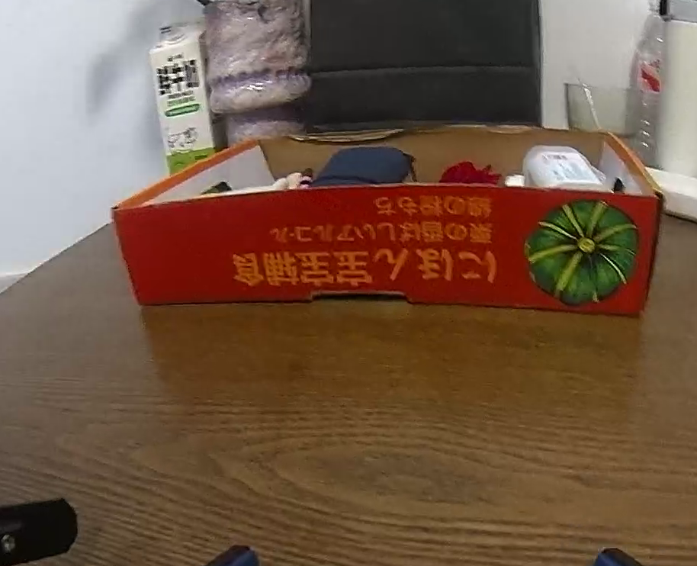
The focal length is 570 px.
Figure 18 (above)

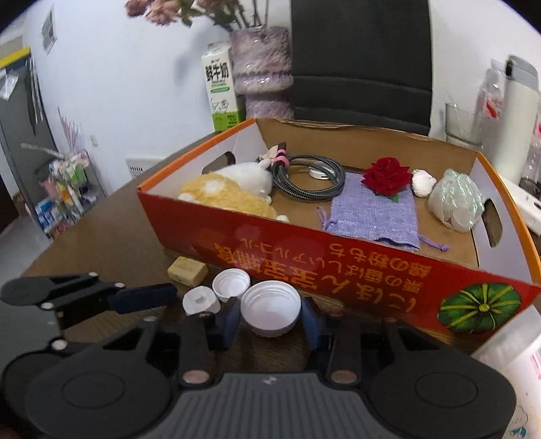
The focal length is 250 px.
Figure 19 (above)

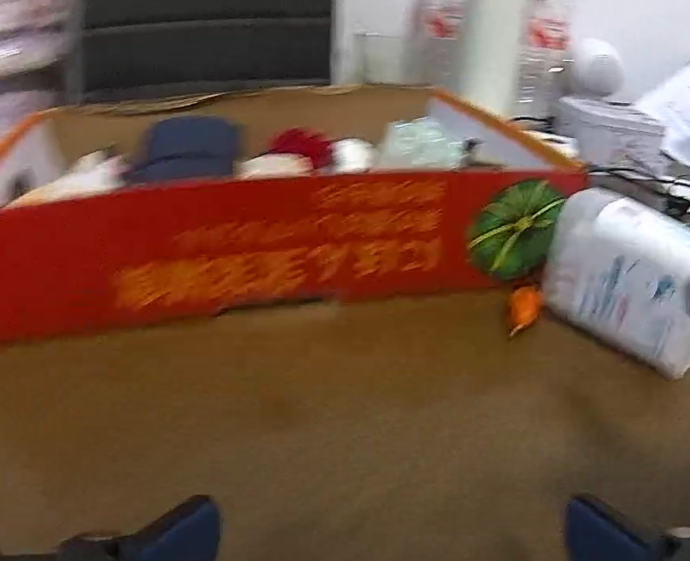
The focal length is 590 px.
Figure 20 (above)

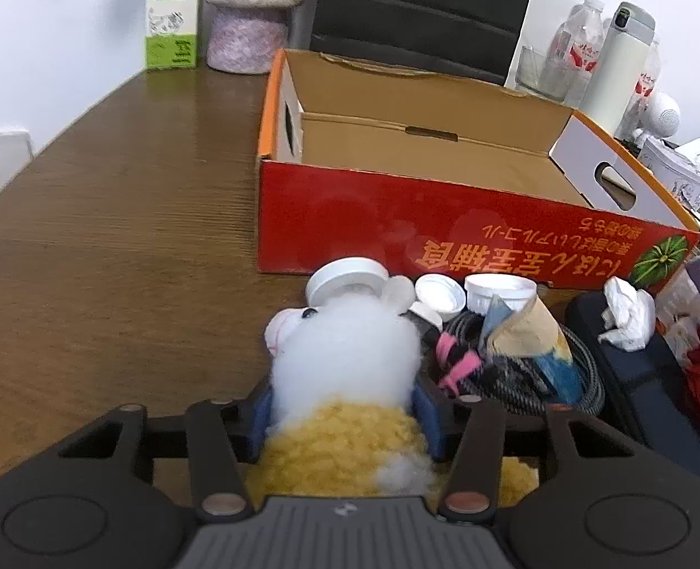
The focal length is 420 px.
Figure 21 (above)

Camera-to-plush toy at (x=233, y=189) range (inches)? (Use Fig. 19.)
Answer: 8.5 inches
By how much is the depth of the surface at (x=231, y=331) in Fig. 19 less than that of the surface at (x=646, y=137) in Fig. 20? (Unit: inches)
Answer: 16.8 inches
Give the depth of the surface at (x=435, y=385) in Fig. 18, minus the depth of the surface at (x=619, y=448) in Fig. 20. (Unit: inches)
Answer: 1.4 inches
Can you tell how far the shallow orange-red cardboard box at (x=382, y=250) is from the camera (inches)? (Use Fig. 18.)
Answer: 12.0 inches
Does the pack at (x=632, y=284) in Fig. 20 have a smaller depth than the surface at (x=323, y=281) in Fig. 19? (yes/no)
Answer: no
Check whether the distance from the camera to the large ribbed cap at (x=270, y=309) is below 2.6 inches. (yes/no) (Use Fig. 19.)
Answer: no
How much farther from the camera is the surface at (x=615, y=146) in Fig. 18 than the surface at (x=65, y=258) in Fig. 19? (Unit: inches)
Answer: 5.2 inches
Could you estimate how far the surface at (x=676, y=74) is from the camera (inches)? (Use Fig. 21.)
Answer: 19.8 inches
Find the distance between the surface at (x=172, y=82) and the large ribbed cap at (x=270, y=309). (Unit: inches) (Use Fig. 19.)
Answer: 32.3 inches
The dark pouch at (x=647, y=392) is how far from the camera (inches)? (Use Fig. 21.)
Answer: 6.9 inches
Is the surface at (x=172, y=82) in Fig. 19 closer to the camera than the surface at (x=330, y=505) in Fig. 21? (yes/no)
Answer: no
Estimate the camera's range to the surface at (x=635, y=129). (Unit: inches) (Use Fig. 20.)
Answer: 20.7 inches
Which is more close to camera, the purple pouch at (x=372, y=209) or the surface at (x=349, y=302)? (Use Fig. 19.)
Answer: the surface at (x=349, y=302)
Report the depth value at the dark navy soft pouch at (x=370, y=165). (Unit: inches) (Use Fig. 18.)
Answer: 17.3 inches
